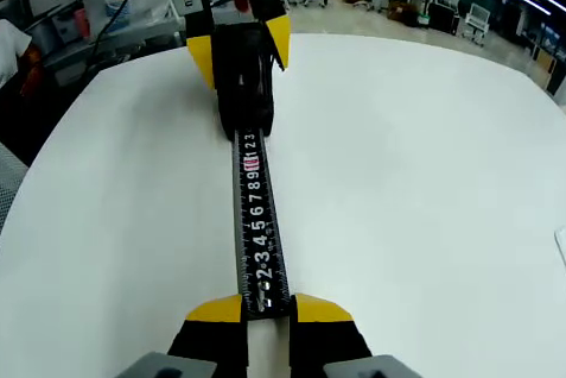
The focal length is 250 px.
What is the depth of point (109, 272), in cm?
13.3
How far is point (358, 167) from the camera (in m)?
0.190
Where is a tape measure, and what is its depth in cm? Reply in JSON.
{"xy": [262, 279], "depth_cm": 12.2}
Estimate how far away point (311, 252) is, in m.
0.145
